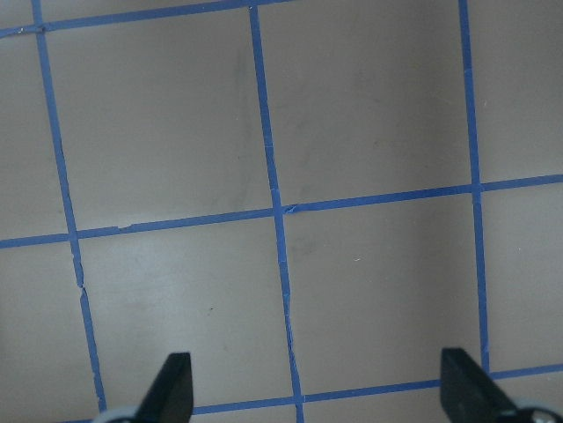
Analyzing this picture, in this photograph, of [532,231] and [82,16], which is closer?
[82,16]

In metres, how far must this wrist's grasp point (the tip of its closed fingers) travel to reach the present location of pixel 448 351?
0.050

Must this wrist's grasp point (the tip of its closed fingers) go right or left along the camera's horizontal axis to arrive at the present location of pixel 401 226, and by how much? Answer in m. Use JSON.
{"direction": "right", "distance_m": 0.128}

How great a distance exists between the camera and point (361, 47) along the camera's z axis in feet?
1.515

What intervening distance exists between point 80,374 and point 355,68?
0.489 meters

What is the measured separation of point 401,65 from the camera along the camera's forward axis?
0.464 metres

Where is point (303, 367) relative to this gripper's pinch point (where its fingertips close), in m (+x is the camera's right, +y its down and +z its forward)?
(0.014, 0.131, 0.340)

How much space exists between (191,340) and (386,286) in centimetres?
24.5

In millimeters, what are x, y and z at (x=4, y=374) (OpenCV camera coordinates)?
(-339, 198, 495)

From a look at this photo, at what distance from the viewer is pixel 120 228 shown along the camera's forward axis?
1.575 feet

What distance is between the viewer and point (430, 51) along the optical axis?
46.3cm

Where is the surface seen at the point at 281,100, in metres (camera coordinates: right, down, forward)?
(-0.002, -0.129, 0.467)

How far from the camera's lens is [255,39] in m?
0.459

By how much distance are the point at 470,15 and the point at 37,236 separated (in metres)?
0.560

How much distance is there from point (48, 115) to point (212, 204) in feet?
0.694

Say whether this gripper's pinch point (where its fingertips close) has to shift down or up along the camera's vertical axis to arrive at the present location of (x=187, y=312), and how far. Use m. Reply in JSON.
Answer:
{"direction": "down", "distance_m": 0.062}

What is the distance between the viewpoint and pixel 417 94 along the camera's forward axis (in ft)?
1.535

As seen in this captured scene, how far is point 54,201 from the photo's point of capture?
1.562 ft

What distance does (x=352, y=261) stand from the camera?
1.599 ft

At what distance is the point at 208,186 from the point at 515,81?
14.66 inches

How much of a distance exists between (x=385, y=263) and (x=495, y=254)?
132mm

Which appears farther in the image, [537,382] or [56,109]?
[537,382]

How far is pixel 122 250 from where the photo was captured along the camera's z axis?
1.584 feet

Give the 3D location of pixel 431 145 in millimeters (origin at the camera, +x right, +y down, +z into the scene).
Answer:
(173, -78, 474)
